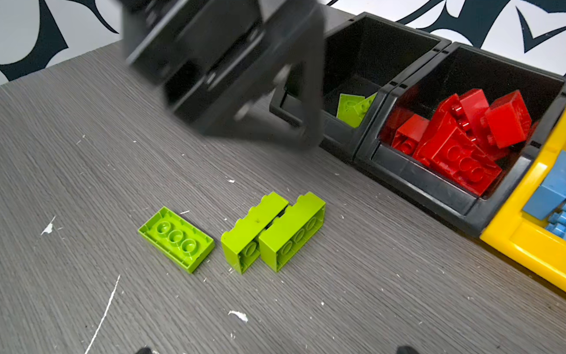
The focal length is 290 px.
[request] Distance of the green lego seen at [354, 108] from camera < 15 cm?
[1] No
[2] Yes
[reply] [1] No
[request] What distance is the long white scratch seen at [97, 329] from the camera at?
[1] 21.5 cm
[2] 13.2 cm
[reply] [1] 21.5 cm
[request] Checking: how far is the long white scratch seen at [97, 329] from the green lego seen at [354, 108]?
[1] 44.4 cm
[2] 30.1 cm
[3] 65.5 cm
[4] 20.5 cm
[reply] [2] 30.1 cm
[request] Find the depth of the surface at [319, 30].
[1] 11.8 cm
[2] 45.2 cm
[3] 23.1 cm
[reply] [1] 11.8 cm
[request] Give the depth of the surface at [318, 26] relative to the camera.
[1] 18.1 cm
[2] 11.6 cm
[reply] [2] 11.6 cm
[request] So how far is the surface at [319, 30] from the surface at [469, 352]?
[1] 22.6 cm
[2] 49.6 cm
[reply] [1] 22.6 cm
